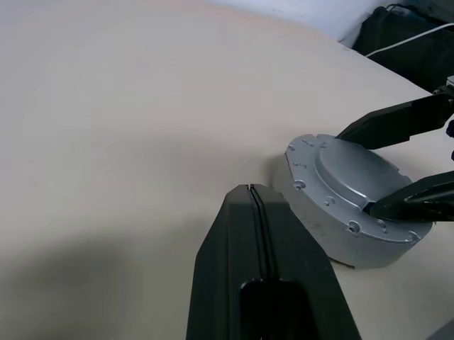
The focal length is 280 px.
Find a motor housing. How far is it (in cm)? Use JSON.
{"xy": [333, 237], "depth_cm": 14.8}
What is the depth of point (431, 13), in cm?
82.3
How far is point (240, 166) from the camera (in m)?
0.191
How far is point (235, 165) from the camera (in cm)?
19.1
